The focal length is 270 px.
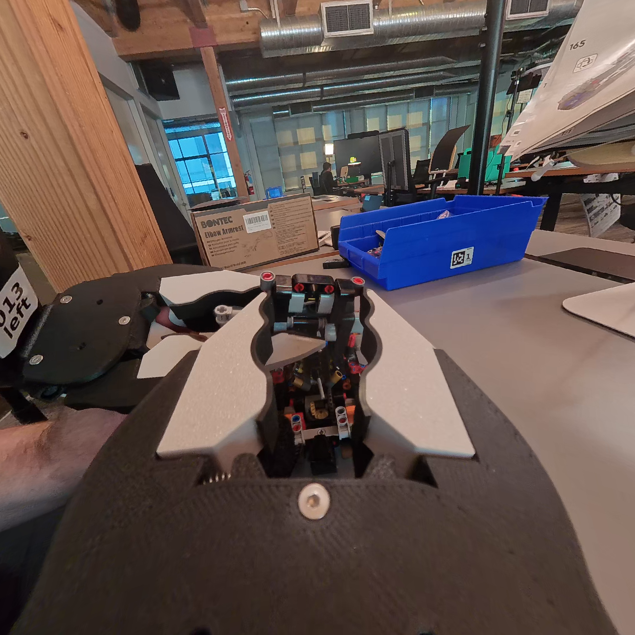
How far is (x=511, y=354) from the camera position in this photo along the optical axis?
0.868ft

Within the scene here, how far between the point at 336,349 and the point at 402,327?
0.233 feet

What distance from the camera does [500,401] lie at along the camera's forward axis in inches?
8.53

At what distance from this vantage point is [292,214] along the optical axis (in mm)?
660

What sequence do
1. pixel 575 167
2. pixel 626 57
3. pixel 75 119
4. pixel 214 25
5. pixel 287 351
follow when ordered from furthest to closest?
pixel 214 25, pixel 575 167, pixel 75 119, pixel 626 57, pixel 287 351

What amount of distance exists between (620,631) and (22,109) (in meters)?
0.785

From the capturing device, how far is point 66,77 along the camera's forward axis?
0.427 m

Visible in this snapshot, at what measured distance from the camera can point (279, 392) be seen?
229 millimetres

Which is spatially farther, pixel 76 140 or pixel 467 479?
pixel 76 140

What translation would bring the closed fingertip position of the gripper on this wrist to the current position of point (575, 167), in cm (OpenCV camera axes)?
(141.3, -80.4, 130.5)

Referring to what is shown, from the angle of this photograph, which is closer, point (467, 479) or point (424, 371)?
point (467, 479)

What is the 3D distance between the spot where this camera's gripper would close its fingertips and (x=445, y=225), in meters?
0.337

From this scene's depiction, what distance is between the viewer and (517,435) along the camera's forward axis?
6.5cm

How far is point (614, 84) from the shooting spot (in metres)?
0.238

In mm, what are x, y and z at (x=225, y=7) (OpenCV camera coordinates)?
(-1291, -4335, 3721)

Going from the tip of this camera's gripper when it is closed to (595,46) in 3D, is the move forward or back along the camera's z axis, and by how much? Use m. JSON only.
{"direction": "forward", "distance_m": 0.133}

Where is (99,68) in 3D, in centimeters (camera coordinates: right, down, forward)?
(-258.7, -294.7, 315.5)

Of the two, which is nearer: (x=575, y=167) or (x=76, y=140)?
(x=76, y=140)

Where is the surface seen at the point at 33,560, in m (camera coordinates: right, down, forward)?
(-0.179, 0.153, 0.168)

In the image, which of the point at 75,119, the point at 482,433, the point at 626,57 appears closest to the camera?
the point at 482,433

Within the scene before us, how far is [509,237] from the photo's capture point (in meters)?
0.444

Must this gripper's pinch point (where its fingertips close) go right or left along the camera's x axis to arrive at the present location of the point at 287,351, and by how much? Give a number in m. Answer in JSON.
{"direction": "left", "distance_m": 0.018}

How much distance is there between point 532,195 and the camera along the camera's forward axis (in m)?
1.878

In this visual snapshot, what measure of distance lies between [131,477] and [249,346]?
0.150ft

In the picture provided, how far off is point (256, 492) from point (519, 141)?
428 millimetres

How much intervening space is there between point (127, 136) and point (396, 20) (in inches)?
160.53
